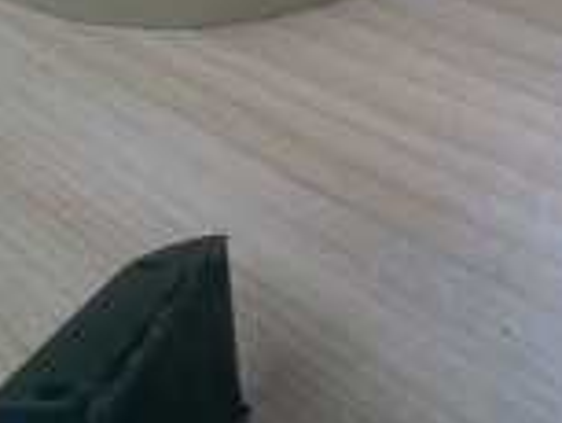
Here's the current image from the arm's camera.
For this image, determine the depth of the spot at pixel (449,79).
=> 12.7cm.
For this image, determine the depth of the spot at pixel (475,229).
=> 11.2cm.
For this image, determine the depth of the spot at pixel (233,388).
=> 10.1cm.
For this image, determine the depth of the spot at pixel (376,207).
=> 11.7cm.
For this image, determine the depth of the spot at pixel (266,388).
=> 10.6cm.
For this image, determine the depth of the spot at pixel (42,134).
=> 13.6cm.
